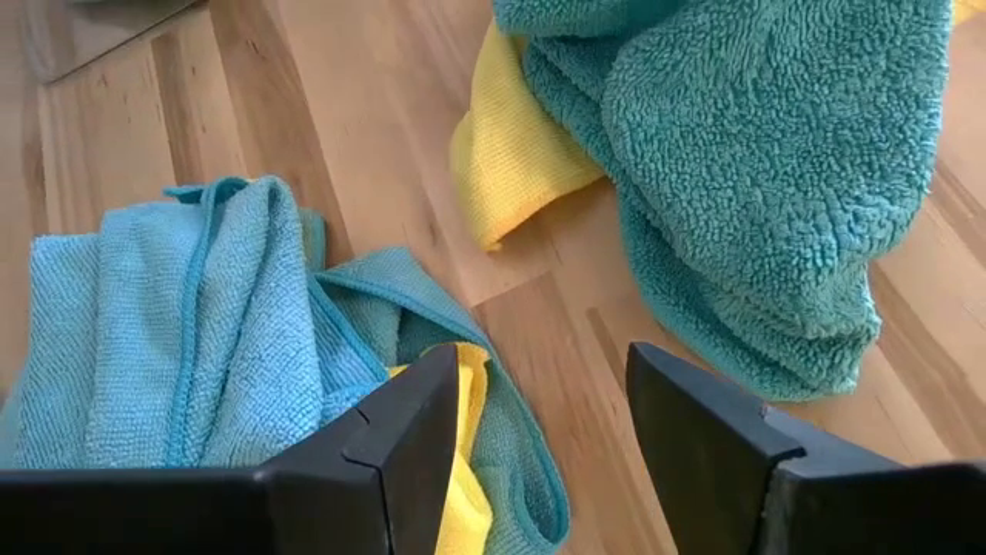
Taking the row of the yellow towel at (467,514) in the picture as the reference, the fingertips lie above it.
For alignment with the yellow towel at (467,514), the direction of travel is left.
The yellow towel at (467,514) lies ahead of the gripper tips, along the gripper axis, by 1 inch.
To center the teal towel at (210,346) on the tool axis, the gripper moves 4 inches to the left and 1 inch down.
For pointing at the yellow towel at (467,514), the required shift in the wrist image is down.
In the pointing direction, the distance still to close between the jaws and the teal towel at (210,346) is 2 inches.
